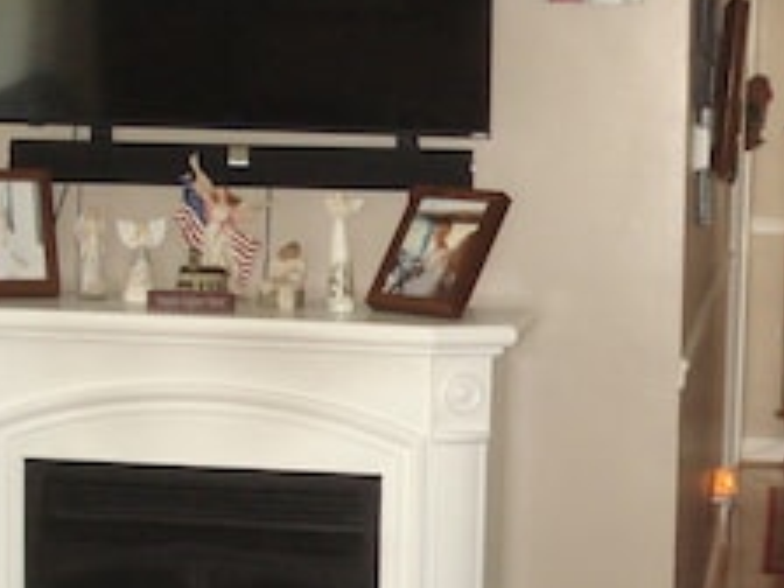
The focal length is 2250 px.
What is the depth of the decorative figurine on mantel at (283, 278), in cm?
477.3
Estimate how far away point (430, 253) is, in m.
4.73
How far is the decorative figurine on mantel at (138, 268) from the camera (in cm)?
485.2
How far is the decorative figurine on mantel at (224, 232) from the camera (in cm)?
481.6
